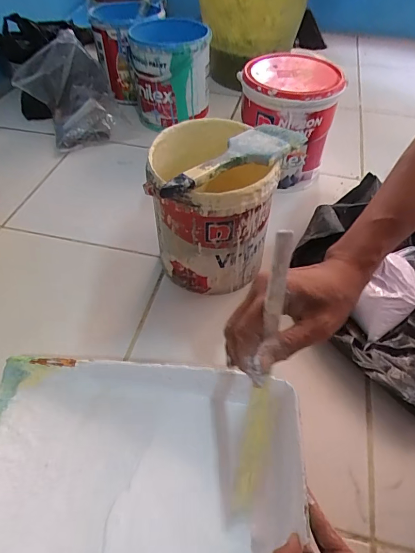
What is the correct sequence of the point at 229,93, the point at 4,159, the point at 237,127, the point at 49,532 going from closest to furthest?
the point at 49,532
the point at 237,127
the point at 4,159
the point at 229,93

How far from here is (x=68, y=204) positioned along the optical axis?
2.272ft

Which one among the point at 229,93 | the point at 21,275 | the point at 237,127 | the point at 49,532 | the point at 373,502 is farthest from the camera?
the point at 229,93

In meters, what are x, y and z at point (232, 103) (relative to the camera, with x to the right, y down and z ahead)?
(0.067, -0.474, 1.004)

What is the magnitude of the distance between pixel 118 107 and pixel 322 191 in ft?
1.740

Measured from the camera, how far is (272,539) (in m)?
0.348

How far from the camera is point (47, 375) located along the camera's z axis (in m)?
0.438

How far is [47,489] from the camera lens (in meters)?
0.373

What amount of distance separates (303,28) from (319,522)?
1.298 m

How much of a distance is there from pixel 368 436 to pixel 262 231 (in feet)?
0.952

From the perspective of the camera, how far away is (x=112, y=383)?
42.8cm

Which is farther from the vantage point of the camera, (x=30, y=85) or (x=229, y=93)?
(x=229, y=93)

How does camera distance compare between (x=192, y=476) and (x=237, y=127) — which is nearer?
(x=192, y=476)

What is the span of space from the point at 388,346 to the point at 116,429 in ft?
1.220

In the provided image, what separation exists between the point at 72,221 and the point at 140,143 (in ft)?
0.965

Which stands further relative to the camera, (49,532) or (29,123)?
(29,123)

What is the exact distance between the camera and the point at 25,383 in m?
0.438

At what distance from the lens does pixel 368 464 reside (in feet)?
1.374

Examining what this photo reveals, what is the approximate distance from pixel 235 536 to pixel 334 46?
145.0 cm

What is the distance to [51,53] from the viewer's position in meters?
0.797

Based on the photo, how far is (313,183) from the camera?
2.464 ft

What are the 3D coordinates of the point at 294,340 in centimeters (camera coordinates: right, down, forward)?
(6.3, 4.6, 26.7)

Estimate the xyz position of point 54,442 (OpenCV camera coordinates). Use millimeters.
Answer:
(-166, 180, 397)
